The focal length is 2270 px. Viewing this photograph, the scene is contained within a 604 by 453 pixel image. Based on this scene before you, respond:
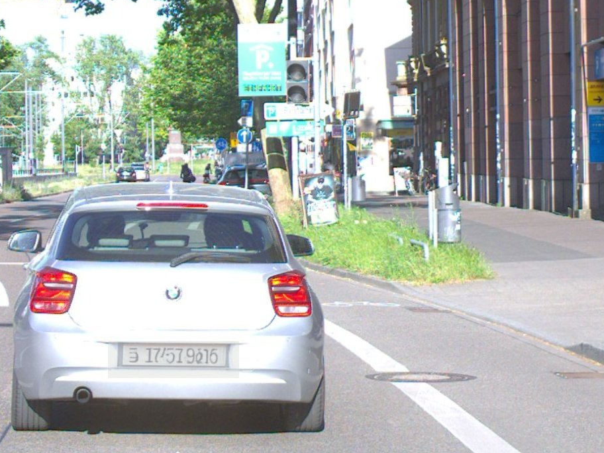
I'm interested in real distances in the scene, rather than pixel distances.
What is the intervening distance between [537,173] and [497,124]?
372 inches

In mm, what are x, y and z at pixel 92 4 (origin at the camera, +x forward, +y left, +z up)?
(71784, 6646, 7005)

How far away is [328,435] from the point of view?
41.2ft

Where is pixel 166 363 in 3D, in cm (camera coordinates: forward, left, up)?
(1188, 71, -71)

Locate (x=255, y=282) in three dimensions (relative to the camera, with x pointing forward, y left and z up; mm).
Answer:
(11909, 244, -291)

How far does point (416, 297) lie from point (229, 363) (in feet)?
49.6

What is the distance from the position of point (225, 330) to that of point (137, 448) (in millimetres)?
795

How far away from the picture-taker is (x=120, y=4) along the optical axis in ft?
237

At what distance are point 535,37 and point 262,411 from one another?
52.7 metres

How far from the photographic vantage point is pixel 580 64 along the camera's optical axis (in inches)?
2144

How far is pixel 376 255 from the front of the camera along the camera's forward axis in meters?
31.3

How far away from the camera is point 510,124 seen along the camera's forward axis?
69426 mm

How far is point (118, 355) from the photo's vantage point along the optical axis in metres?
11.8

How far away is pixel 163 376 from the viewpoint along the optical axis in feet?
38.7

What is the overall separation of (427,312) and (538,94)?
40333 millimetres

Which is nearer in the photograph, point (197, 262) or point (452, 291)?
point (197, 262)

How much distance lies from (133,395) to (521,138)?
53.4m

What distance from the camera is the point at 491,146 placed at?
73.4 meters

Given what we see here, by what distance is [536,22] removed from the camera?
209ft
